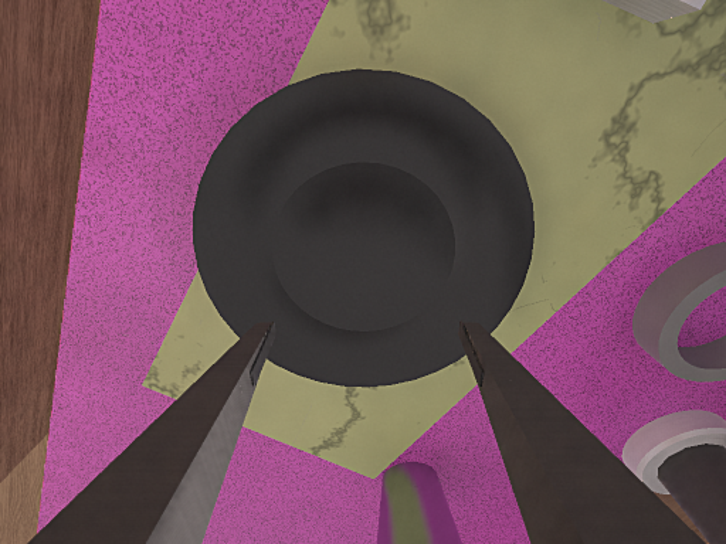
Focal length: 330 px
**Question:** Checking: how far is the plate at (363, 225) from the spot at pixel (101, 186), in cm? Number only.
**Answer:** 15.9

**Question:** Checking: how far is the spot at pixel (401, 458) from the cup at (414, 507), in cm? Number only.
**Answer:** 4.5

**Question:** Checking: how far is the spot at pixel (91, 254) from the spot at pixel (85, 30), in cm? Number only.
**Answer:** 60.0

